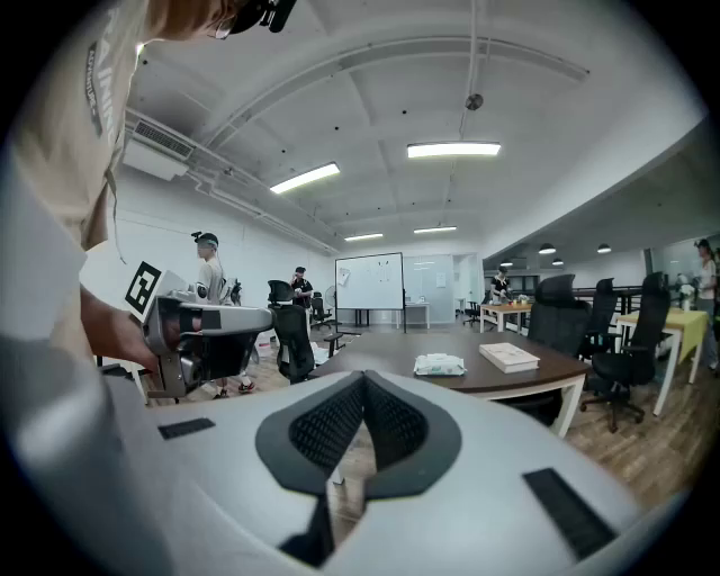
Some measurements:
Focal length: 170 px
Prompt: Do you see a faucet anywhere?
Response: no

Prompt: what depth is the wipes pack at
Response: 0.60 metres

Prompt: From the camera, how far is the point at <295, 255>?
Response: 4.61 metres

